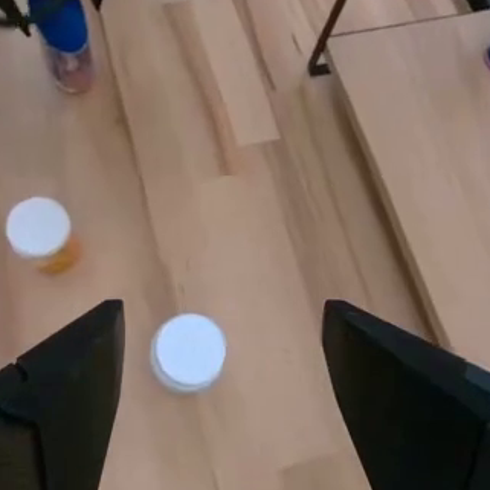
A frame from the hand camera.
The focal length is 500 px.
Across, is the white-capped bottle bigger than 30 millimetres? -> Yep
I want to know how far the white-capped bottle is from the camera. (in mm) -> ~304 millimetres
